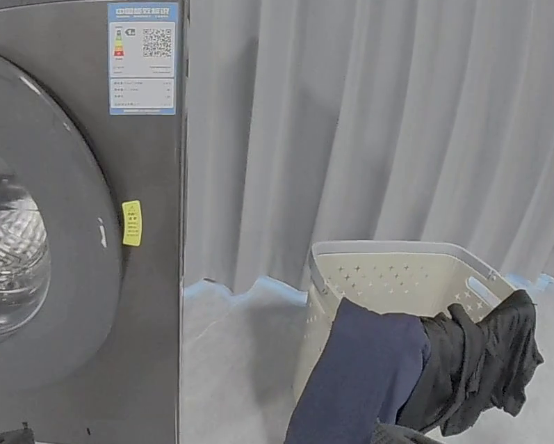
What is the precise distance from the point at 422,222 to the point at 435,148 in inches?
9.13

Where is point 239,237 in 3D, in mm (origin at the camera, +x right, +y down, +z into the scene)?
(-104, 43, 1012)

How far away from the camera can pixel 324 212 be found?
1040 millimetres

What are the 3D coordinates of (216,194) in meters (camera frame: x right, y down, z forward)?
(-0.170, -0.079, 1.022)

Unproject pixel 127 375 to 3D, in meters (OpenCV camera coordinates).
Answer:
(-0.215, 0.228, 0.474)

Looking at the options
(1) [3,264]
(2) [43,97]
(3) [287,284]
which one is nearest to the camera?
(2) [43,97]

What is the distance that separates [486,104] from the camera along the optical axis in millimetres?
1076

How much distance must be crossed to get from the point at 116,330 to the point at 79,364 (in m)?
0.068

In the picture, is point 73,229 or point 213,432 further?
point 213,432

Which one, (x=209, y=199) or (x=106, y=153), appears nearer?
(x=106, y=153)

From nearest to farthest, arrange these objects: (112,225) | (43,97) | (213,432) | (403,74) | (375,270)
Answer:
(43,97) < (112,225) < (213,432) < (375,270) < (403,74)

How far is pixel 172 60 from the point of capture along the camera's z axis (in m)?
0.328

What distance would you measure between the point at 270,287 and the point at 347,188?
39.8 cm

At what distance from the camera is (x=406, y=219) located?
117.1 centimetres

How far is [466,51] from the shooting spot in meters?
0.957

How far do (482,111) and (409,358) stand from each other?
93.0 centimetres

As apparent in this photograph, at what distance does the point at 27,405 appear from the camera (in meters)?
0.466

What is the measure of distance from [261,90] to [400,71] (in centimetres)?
38.5

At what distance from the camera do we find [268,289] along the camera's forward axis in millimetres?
1162

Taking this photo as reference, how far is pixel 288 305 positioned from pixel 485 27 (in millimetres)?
1005

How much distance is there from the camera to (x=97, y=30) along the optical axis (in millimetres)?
297

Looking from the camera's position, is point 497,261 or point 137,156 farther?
point 497,261

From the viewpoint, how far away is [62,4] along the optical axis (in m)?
0.277
